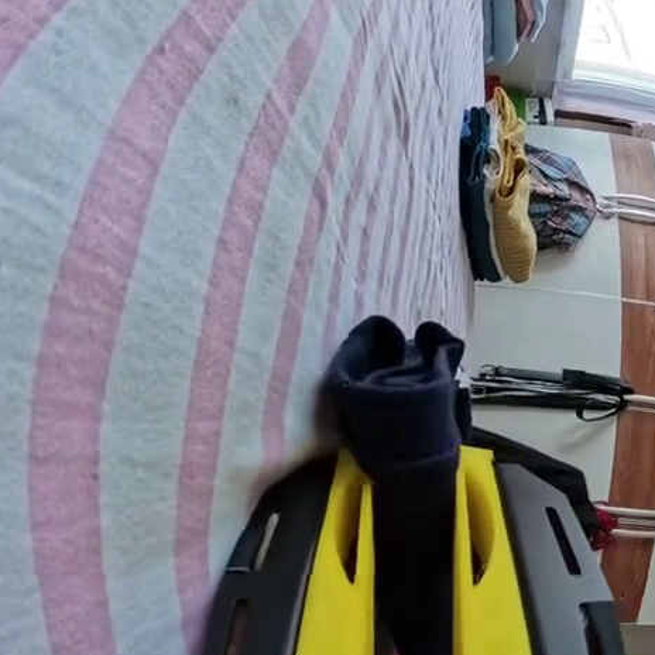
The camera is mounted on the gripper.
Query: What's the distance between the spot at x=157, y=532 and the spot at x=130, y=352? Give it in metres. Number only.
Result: 0.04
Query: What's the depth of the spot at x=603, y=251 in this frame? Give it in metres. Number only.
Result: 1.67
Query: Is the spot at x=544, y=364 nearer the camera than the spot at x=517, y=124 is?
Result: No
